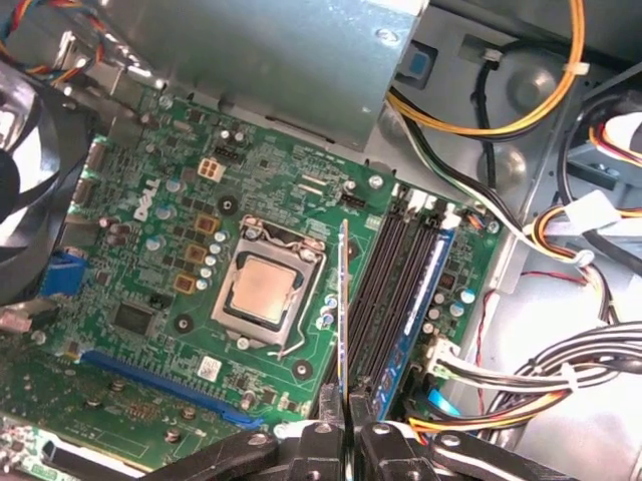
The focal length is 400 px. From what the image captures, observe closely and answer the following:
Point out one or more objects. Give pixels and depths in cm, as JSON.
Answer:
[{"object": "CPU socket", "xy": [263, 291], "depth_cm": 22.8}, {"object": "fan", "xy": [20, 191], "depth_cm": 15.4}]

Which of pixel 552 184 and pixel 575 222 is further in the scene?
pixel 552 184

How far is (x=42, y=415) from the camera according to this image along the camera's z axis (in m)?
0.17

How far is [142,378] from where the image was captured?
22.6 centimetres

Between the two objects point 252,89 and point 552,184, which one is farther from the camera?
point 552,184

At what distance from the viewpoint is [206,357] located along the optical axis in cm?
23.5

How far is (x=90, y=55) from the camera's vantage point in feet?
0.63

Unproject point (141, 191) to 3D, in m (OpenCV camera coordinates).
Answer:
(-0.105, -0.032, 0.234)

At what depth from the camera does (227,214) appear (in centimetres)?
23.3

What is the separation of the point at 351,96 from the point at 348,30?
4.9 centimetres

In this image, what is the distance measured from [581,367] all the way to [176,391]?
0.686 ft

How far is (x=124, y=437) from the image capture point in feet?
0.57

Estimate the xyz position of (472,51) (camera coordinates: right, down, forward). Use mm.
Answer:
(93, -118, 240)

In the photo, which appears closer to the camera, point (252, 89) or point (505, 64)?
point (252, 89)

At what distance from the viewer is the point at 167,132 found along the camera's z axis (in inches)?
9.19

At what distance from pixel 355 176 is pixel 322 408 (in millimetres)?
144

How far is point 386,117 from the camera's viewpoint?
24.2 cm

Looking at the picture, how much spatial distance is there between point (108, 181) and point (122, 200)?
0.046 feet
